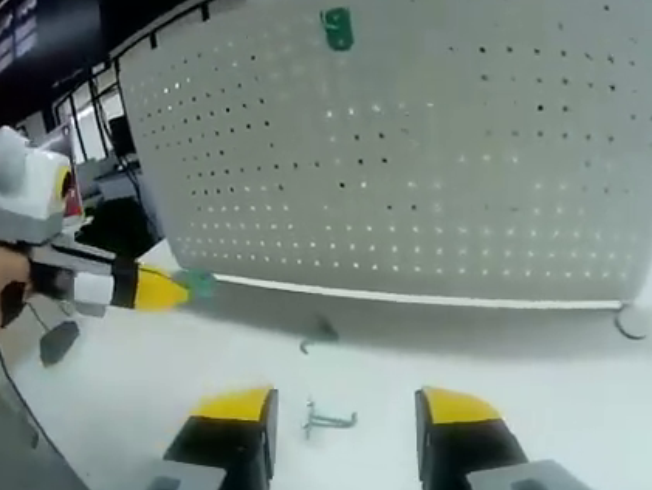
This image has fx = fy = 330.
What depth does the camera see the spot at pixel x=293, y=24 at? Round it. Around 27cm.
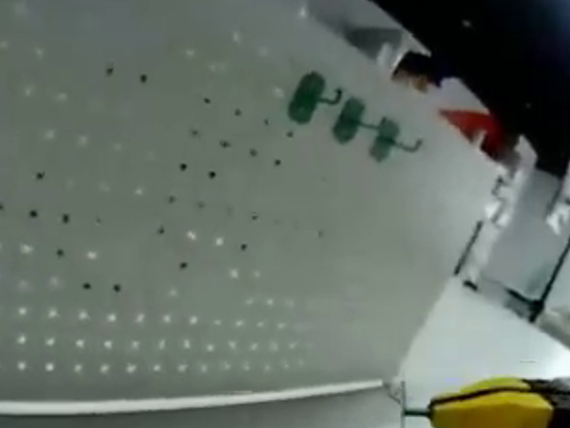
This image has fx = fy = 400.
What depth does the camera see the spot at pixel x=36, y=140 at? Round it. Around 23cm.
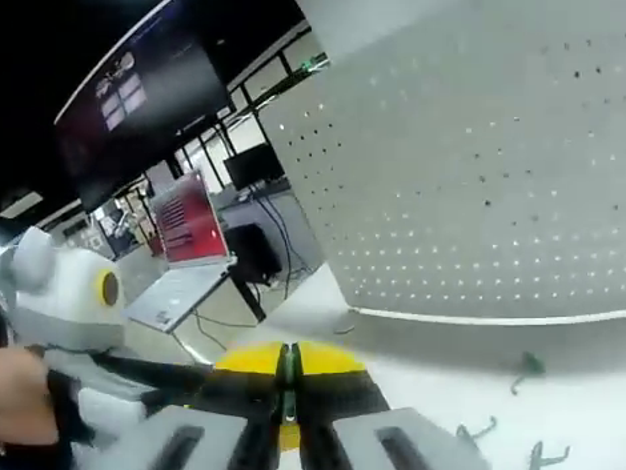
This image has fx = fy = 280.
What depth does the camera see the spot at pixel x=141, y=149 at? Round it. Around 57cm.
